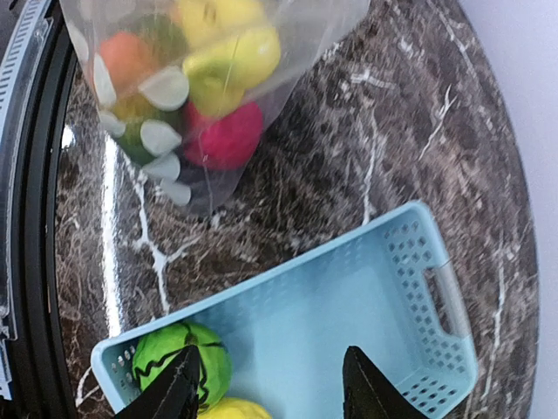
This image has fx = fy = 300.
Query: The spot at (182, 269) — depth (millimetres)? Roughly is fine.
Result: Around 267 mm
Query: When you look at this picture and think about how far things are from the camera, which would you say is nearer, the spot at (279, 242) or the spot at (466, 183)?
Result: The spot at (279, 242)
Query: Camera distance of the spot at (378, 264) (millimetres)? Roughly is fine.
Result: Around 306 mm
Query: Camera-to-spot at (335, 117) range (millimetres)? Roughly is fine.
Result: Around 330 mm
